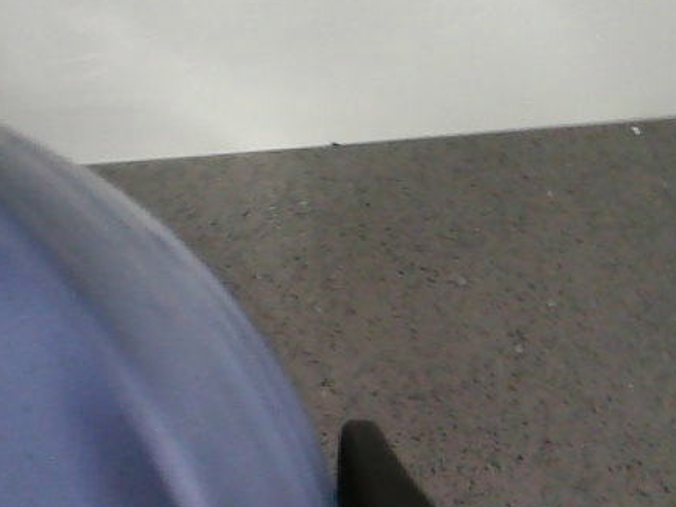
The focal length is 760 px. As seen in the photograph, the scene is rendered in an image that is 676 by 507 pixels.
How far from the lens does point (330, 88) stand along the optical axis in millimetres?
462

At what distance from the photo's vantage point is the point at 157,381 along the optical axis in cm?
7.8

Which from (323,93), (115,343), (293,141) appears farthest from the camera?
(293,141)

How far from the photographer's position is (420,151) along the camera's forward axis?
1.609 ft

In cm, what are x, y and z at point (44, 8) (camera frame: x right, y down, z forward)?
(-13.7, -11.4, 35.8)

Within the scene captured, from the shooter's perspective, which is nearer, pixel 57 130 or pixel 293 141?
pixel 57 130

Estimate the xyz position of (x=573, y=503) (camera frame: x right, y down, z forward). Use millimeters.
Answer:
(118, 126, 388)

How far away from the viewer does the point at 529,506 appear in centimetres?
38.5

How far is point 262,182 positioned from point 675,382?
0.856 ft

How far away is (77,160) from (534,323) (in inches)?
11.14

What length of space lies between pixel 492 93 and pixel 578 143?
0.212ft

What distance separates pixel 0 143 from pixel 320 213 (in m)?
0.369

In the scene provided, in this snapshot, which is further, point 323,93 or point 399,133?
point 399,133

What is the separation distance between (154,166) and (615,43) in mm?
303

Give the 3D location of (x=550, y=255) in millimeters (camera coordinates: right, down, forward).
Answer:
(126, 2, 462)

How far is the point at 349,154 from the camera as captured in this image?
1.584 feet

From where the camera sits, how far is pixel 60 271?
0.079 metres

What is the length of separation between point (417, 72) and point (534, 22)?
0.074 metres

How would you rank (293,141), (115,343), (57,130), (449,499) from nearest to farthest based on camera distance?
(115,343), (449,499), (57,130), (293,141)

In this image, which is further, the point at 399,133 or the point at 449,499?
the point at 399,133

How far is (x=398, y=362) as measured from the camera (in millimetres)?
417

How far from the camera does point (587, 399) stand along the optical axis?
0.418 metres

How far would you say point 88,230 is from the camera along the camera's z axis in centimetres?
8.6
